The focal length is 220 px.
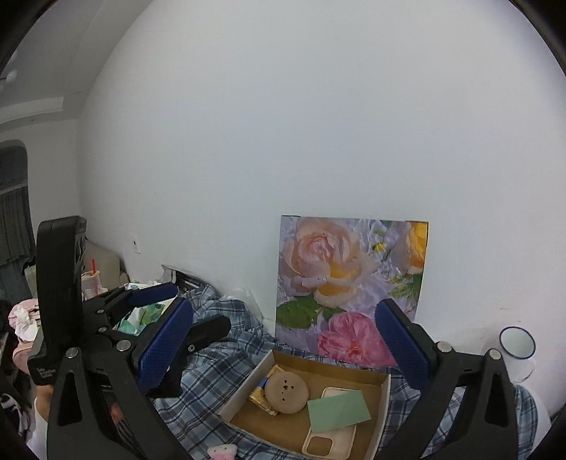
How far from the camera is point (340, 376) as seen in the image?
0.337 meters

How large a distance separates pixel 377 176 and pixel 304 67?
29.0 centimetres

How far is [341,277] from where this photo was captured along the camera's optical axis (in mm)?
398

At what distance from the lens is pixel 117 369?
4.8cm

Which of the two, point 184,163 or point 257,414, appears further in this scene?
point 184,163

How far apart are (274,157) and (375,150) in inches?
8.51

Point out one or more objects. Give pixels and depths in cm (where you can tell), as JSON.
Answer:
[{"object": "blue plaid shirt", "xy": [219, 357], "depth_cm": 39.7}, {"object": "shallow cardboard box", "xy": [244, 388], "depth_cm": 30.7}, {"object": "white enamel mug", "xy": [517, 349]}, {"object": "beige phone case", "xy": [329, 441]}, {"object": "green card", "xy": [338, 410], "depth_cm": 25.9}, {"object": "small pink plush", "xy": [222, 451]}]

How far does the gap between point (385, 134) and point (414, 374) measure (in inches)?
15.32

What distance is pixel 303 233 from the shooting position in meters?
0.441

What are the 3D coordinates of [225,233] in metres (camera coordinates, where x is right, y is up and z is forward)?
(-0.155, 0.010, 0.577)

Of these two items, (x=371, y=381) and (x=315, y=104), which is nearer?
(x=371, y=381)

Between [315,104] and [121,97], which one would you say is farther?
[121,97]

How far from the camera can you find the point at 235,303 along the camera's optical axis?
52.7cm

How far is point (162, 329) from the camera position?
7.7 cm

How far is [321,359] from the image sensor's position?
40.0cm

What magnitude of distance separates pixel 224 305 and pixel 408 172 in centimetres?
50.0

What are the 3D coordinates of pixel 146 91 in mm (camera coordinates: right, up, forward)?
(-609, 651, 671)

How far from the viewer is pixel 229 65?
1.496ft
